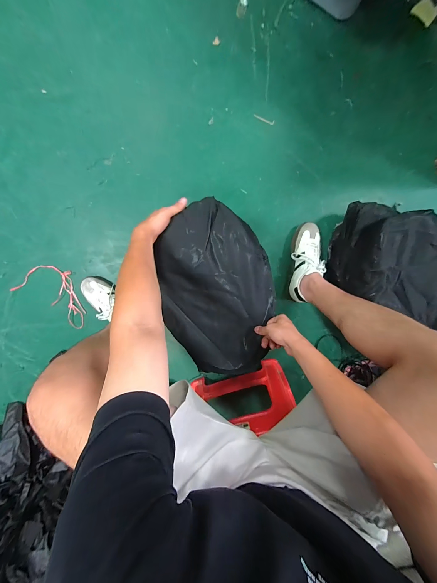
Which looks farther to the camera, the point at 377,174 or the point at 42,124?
the point at 377,174

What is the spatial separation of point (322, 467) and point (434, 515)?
0.17 meters

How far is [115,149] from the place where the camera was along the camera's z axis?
2.442ft

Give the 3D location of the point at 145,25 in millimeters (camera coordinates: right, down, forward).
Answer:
(-228, -829, 702)

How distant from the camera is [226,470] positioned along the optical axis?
0.42 meters

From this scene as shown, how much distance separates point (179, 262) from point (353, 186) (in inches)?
27.41

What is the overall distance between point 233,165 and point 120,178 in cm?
38.7

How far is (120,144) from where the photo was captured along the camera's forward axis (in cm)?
74.2

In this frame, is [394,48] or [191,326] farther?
[394,48]

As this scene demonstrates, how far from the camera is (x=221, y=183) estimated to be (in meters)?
0.77

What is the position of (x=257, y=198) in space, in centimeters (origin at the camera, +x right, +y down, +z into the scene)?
(13.4, -32.1, 77.9)

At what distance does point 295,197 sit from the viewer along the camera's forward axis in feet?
2.55

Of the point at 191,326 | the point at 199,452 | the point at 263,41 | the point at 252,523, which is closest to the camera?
the point at 252,523

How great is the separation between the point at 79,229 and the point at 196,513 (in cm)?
84.8

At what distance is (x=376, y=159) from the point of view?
2.617 ft

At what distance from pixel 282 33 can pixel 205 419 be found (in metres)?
1.14

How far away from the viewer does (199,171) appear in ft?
2.50

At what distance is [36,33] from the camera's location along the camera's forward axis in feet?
2.32

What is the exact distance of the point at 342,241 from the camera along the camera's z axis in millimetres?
721

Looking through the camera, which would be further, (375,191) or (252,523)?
(375,191)

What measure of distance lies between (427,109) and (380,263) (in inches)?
24.24

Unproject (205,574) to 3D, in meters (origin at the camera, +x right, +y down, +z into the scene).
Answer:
(-0.009, 0.209, 0.167)

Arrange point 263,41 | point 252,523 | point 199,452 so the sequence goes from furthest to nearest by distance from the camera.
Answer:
1. point 263,41
2. point 199,452
3. point 252,523
